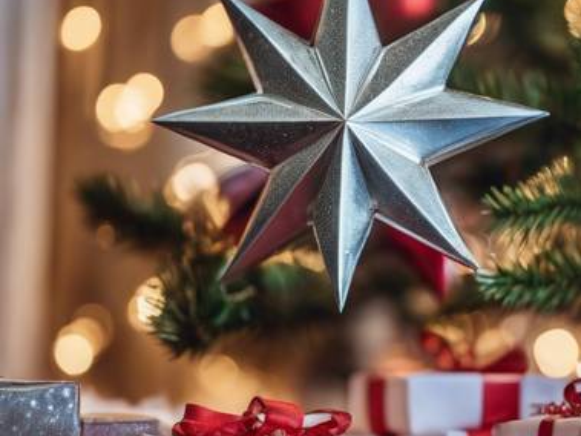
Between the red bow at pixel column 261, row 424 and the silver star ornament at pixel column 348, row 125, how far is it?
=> 13.1 centimetres.
